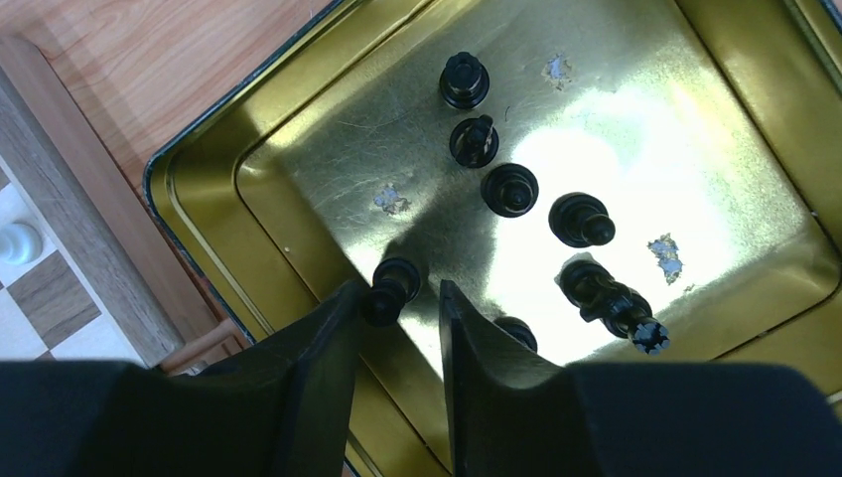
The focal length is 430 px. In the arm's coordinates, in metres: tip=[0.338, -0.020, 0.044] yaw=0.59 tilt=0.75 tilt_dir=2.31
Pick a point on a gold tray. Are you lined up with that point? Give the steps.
Gold tray: at (661, 103)
Where the gripper would land if lowered straight down: (399, 292)
Gap right in the picture ~ 0.089 m
Gap up in the picture ~ 0.065 m
Picture right, in the arm's axes = (cos(yaw), sin(yaw)) = (cos(0.59), sin(0.59)) = (0.831, 0.556)
Picture up, in the arm's axes = (-sin(yaw), cos(yaw)) = (-0.556, 0.831)
Move = gap right * picture right + gap up * picture up = 0.089 * (0.831, 0.556) + 0.065 * (-0.556, 0.831) = (0.038, 0.103) m
Target = tip + move = (0.338, -0.020) + (0.038, 0.103) = (0.376, 0.083) m
Distance to move = sqrt(0.038**2 + 0.103**2) = 0.110 m
Lined up (within 0.02 m)? 0.110 >= 0.02, so no
